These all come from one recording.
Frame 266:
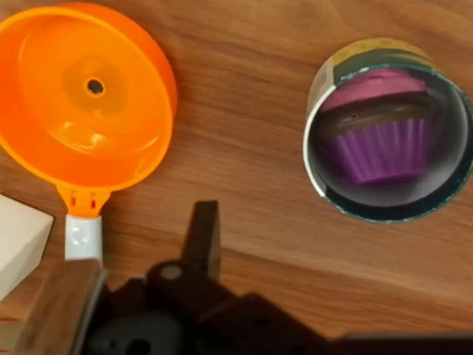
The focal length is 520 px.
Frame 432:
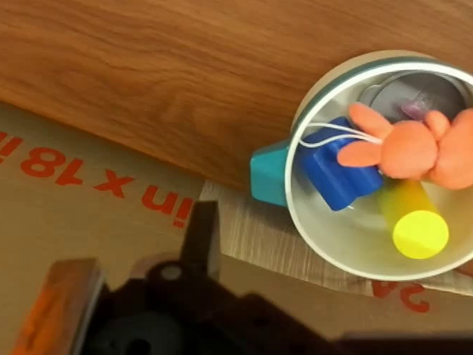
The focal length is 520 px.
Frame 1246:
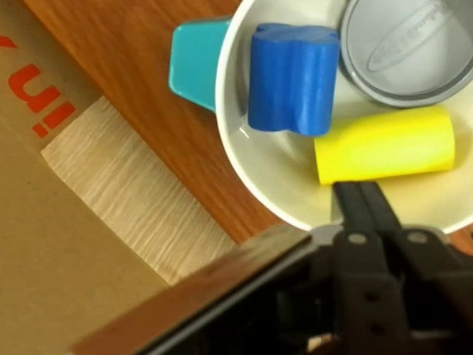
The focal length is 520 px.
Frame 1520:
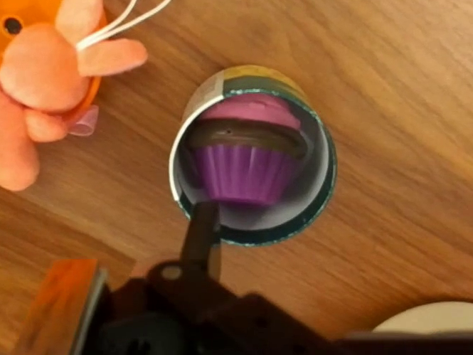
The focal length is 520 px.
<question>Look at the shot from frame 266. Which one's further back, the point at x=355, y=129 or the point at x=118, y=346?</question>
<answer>The point at x=355, y=129.</answer>
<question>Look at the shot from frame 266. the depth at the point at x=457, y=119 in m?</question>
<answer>0.198 metres.</answer>
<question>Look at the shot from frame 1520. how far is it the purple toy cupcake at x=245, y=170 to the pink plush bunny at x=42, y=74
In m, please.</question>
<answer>0.085 metres.</answer>
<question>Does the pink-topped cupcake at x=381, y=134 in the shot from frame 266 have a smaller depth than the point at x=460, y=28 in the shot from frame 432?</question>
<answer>Yes.</answer>
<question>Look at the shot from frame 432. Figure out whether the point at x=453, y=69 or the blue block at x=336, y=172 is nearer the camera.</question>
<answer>The point at x=453, y=69.</answer>
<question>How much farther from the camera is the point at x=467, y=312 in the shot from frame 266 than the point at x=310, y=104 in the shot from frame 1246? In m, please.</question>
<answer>0.069 metres.</answer>
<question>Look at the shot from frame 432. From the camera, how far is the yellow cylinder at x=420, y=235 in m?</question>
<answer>0.274 metres.</answer>
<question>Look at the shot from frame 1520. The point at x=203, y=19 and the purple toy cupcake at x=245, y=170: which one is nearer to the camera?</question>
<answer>The purple toy cupcake at x=245, y=170.</answer>
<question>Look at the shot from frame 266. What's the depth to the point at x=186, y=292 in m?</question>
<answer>0.108 metres.</answer>
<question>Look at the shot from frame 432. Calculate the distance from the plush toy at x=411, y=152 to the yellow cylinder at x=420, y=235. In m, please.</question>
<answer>0.046 metres.</answer>
